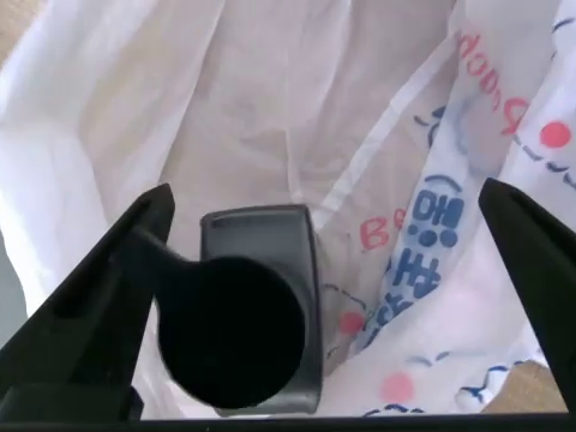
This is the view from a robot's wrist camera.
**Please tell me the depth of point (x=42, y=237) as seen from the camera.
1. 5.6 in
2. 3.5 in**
1

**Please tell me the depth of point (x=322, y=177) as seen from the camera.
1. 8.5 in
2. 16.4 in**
1

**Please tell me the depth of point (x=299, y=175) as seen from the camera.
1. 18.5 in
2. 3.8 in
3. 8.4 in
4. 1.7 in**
3

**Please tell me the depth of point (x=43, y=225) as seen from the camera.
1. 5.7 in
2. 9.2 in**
1

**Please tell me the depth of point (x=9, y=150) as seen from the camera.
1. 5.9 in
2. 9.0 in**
1

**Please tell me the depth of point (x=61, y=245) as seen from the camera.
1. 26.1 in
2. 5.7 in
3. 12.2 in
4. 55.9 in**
2

